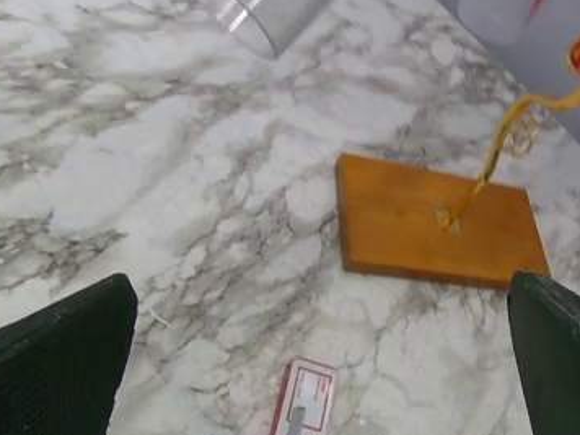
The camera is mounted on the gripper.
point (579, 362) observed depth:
10.2 centimeters
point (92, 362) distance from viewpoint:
12.7 centimeters
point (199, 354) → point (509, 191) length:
36.6 centimeters
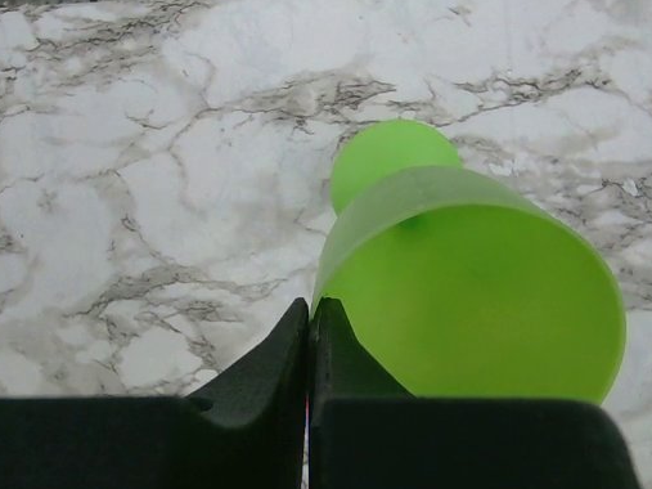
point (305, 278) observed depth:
34.2 centimeters
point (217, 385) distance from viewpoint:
8.4 centimeters
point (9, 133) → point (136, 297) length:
14.8 centimeters
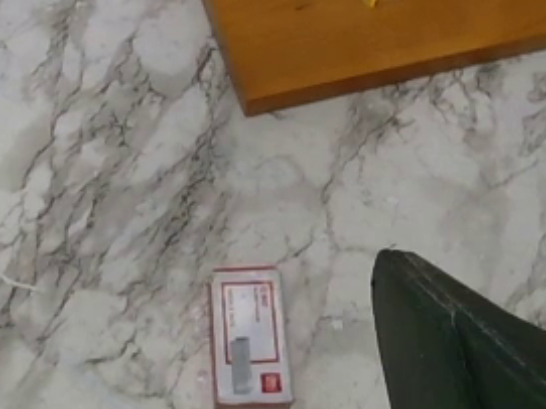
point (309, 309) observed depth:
42.5 centimeters
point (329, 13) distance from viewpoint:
49.1 centimeters
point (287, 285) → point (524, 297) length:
12.9 centimeters
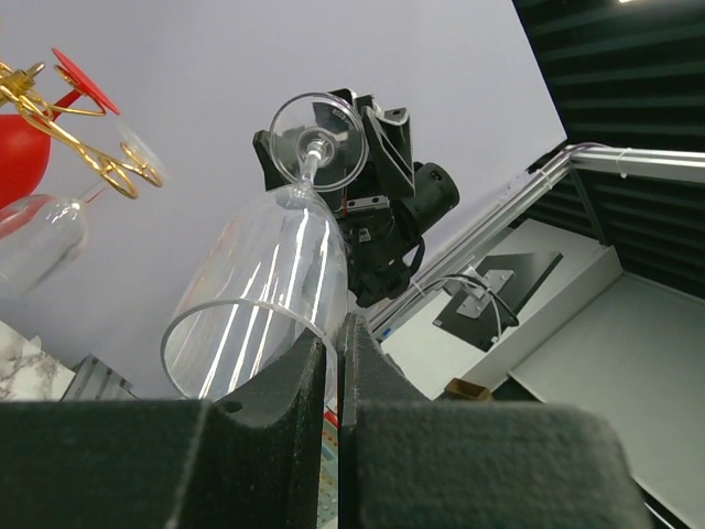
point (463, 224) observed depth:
82.8 centimeters
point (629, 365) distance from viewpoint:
310.3 centimeters
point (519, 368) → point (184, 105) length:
351.0 centimeters
